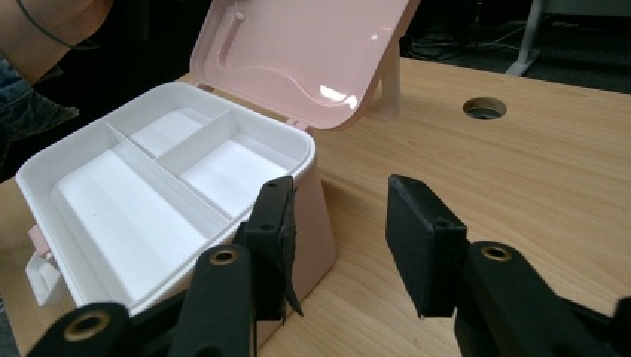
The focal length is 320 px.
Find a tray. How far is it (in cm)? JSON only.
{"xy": [149, 186], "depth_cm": 25.4}
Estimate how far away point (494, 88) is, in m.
0.427
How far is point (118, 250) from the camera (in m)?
0.214
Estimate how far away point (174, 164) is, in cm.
25.0
